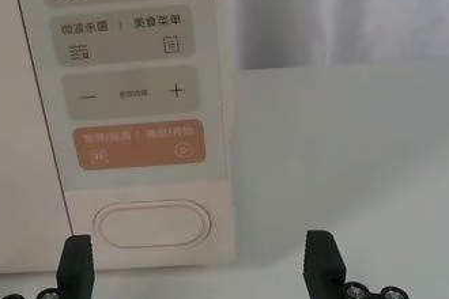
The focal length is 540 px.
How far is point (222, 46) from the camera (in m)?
0.231
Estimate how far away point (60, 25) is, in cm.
22.1
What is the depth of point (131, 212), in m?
0.261
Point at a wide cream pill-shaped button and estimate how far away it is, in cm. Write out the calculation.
Location: (154, 224)
Opposite edges: (94, 224), (210, 224)
Apparent size = 210 − 94 = 116 px
Physical size ≈ 5.7 cm
Distance from the camera = focal length × physical size / apparent size = 540 × 5.7 / 116 = 26.5 cm
